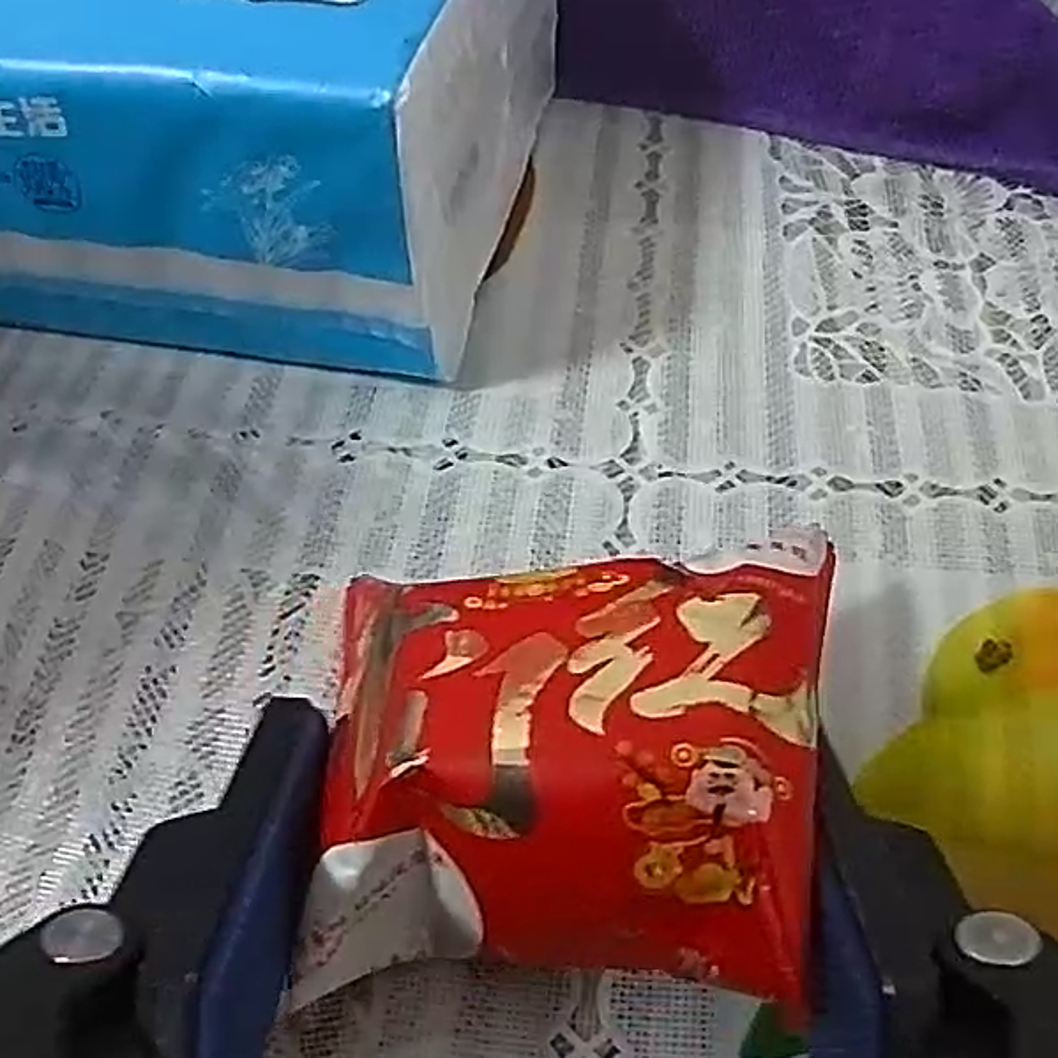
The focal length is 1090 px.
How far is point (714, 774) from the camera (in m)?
0.087
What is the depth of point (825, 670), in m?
0.132
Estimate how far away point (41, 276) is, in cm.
15.9
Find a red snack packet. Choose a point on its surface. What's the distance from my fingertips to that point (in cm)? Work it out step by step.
Where the fingertips would meet: at (546, 753), depth: about 12.9 cm
Red snack packet: at (571, 769), depth: about 8.8 cm
Forward = object depth - fingertip depth = 8.8 - 12.9 = -4.1 cm
Right of the fingertips: about 0.2 cm
Down from the fingertips: about -1.0 cm
Distance = sqrt(forward^2 + right^2 + down^2) = sqrt((-4.1)^2 + 0.2^2 + (-1.0)^2) = 4.2 cm
